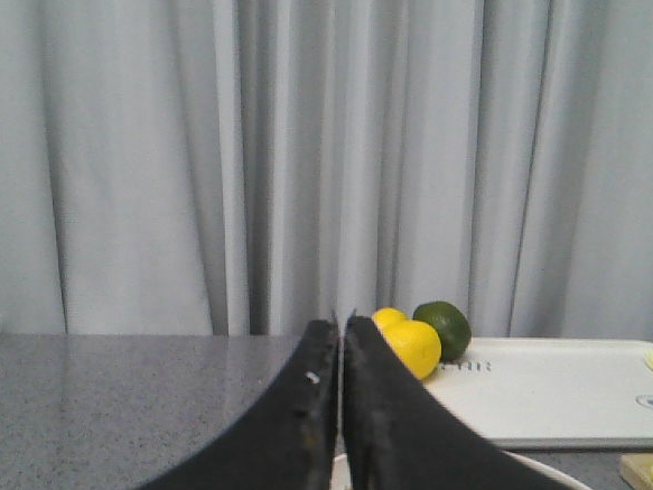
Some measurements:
Q1. How far off is the point at (x=6, y=98) from whoever took this picture in meters? Number only.
A1. 0.694

Q2. Of the point at (x=586, y=400) and the point at (x=278, y=119), which has the smaller depth?
A2. point at (x=586, y=400)

Q3. Estimate the camera's range to the point at (x=75, y=285). Give it in meters. Number only.
A3. 0.767

Q4. So how far away from us is the point at (x=495, y=404) in this picture in meters? Number only.
A4. 0.535

Q5. dist the point at (x=586, y=400) to the point at (x=495, y=404) in meters? Number only.
A5. 0.094

Q6. Estimate the distance that separates the point at (x=75, y=285) and the point at (x=278, y=119). Give it in meters. Number only.
A6. 0.358

Q7. What is the Euclidean distance between the point at (x=6, y=98) and the point at (x=587, y=118) in meters? Number only.
A7. 0.764

